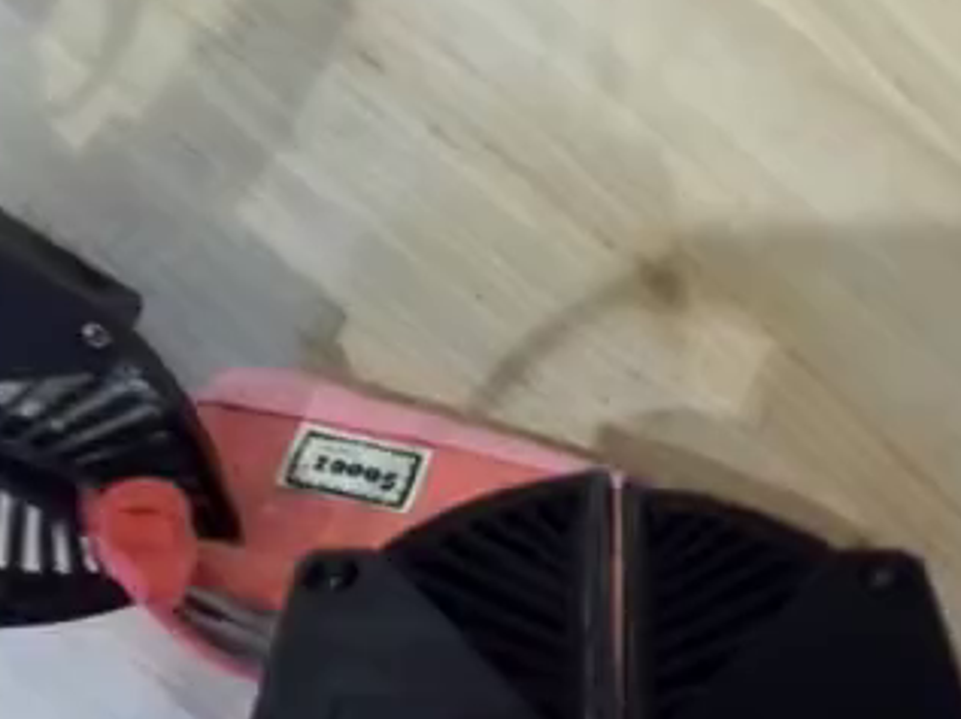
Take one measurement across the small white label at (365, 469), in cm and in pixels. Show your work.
Real size ≈ 3.6 cm
Opposite edges: (289, 452), (422, 482)
Size in pixels = √((422 - 289)² + (482 - 452)²) = 136 px
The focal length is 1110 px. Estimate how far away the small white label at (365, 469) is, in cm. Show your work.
Depth = focal length × real size / size in pixels = 1110 × 3.6 / 136 = 29.4 cm
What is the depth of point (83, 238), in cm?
33.6
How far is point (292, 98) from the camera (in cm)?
32.7
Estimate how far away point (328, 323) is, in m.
0.332
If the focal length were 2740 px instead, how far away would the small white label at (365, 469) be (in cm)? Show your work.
Depth = focal length × real size / size in pixels = 2740 × 3.6 / 136 = 72.5 cm
